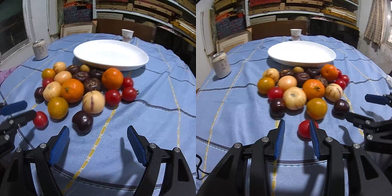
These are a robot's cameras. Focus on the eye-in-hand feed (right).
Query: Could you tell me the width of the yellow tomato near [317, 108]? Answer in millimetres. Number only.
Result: 36
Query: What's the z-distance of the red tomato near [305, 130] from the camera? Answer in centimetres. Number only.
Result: 12.7
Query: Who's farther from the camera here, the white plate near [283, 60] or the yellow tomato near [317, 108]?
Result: white plate
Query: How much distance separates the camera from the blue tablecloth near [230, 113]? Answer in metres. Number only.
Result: 0.162
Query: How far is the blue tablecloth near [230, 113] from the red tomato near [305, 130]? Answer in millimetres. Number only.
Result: 160
